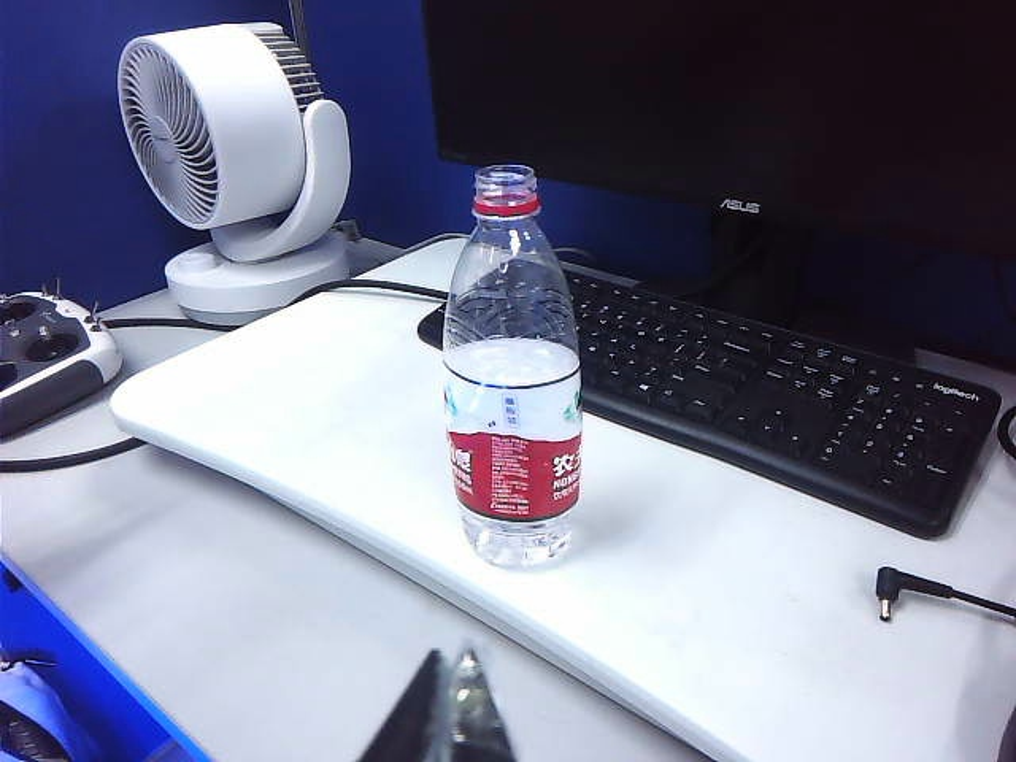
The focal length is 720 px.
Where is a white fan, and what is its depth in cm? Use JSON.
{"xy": [240, 159], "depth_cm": 71.9}
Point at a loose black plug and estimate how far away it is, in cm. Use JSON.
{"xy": [892, 586], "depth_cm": 38.6}
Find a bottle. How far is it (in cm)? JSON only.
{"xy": [511, 373], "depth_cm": 35.9}
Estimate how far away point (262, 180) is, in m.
0.750
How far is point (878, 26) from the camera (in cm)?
43.1
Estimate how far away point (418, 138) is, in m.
0.911
